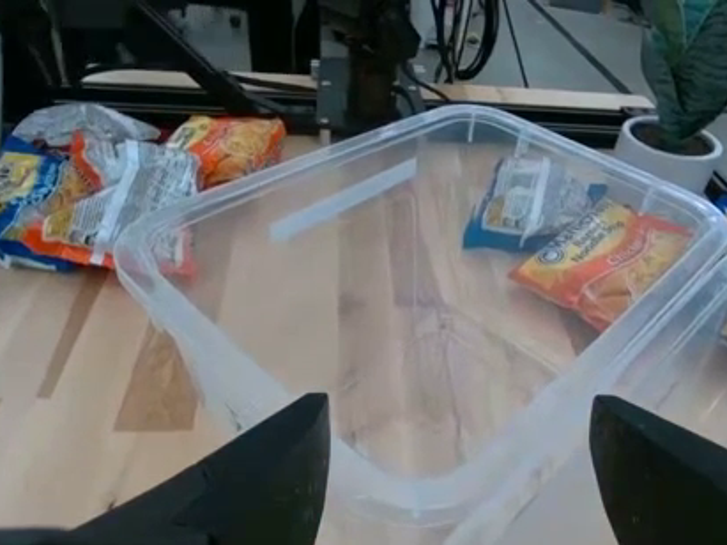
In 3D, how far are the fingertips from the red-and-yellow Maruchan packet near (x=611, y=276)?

0.328 m

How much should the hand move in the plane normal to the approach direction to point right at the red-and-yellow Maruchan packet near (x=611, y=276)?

right: 0.132 m and down: 0.057 m

